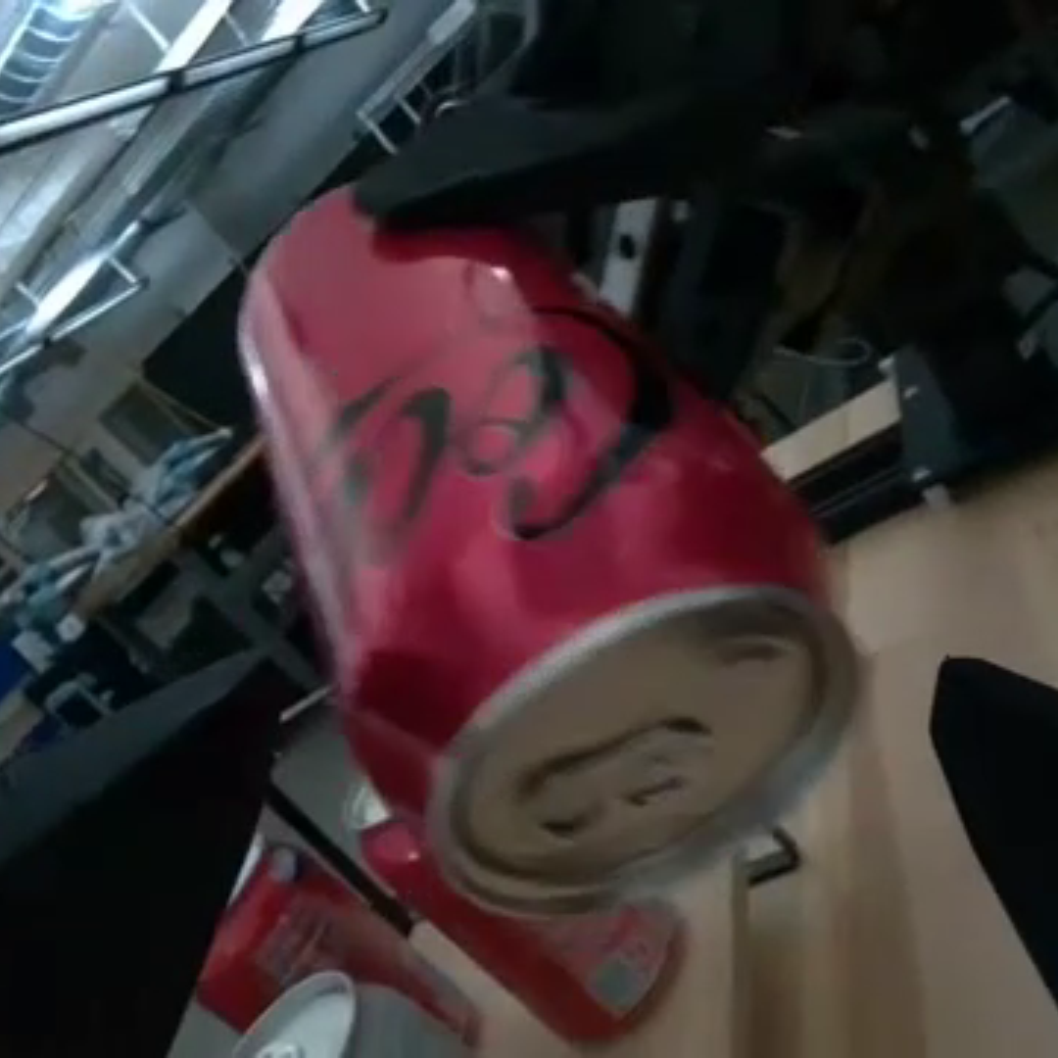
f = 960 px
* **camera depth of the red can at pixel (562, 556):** 10 centimeters
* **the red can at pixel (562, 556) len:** 10 centimeters
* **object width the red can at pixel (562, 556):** 6 centimeters
